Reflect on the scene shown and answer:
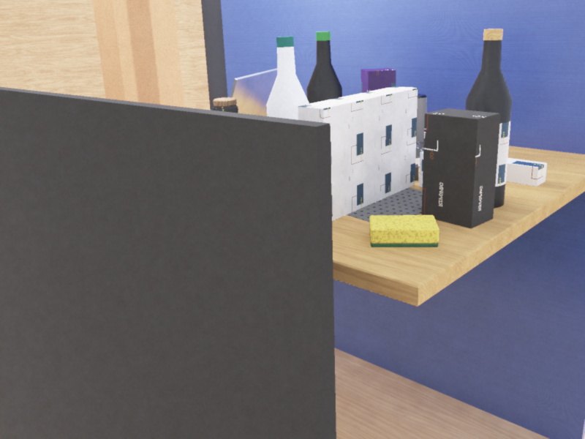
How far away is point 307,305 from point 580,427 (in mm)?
1320

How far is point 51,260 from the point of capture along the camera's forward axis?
3.366ft

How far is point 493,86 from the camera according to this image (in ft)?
3.252

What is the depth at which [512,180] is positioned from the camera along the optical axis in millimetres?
1196

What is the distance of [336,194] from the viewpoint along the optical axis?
101.4 centimetres

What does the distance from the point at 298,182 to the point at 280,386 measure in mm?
250

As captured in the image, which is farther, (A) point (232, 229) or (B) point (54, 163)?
(B) point (54, 163)

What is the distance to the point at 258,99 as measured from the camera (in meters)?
1.740

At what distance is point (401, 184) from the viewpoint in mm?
1170

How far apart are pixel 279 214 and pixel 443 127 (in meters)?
0.451

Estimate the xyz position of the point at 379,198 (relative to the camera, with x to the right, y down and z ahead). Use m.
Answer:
(0.163, -0.039, 1.117)

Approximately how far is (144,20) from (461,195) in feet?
7.037

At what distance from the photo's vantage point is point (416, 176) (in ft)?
4.062

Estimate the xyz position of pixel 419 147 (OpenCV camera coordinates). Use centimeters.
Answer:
(30.7, -17.4, 144.0)

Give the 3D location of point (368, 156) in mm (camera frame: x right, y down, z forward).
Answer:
(135, -112, 1064)

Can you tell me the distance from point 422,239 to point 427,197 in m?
0.142

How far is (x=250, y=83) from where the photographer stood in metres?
1.634

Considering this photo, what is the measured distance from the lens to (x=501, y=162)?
1.027m

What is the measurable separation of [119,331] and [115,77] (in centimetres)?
202.1

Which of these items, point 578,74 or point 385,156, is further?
point 578,74

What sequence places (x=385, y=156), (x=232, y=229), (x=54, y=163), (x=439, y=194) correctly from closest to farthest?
(x=232, y=229)
(x=54, y=163)
(x=439, y=194)
(x=385, y=156)

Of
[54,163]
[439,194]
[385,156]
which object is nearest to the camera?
[54,163]
